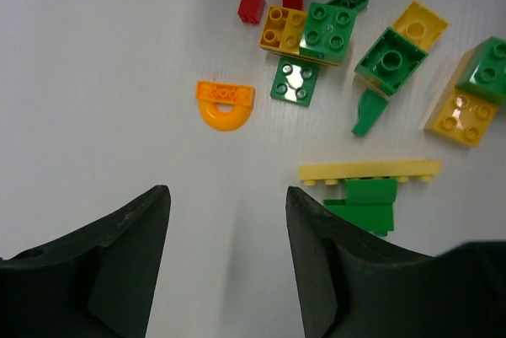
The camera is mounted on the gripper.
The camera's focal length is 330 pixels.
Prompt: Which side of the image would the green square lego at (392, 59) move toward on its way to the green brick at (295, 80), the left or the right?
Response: left

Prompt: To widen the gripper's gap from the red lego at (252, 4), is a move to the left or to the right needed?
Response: left

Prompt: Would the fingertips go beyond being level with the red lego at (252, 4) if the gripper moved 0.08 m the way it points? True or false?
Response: false

